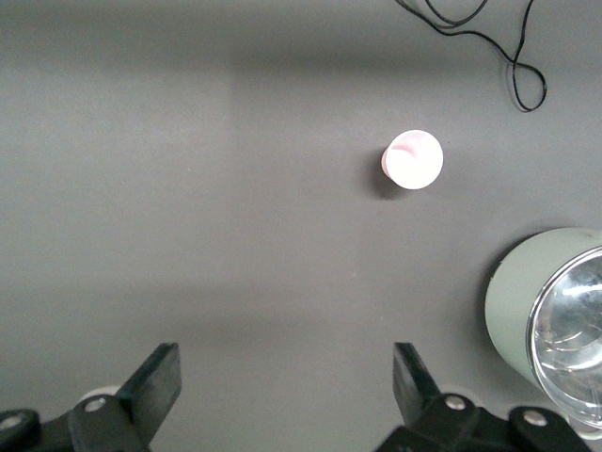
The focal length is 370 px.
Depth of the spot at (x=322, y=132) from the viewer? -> approximately 556 millimetres
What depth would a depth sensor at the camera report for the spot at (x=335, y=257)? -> approximately 579 millimetres
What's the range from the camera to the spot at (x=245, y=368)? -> approximately 603 millimetres
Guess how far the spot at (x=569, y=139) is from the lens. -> approximately 553 millimetres
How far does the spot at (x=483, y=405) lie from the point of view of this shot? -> approximately 606 millimetres
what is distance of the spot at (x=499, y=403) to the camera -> approximately 606 millimetres
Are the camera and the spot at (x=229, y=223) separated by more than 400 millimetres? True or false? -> true
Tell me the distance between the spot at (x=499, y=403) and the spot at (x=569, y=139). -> approximately 440 millimetres
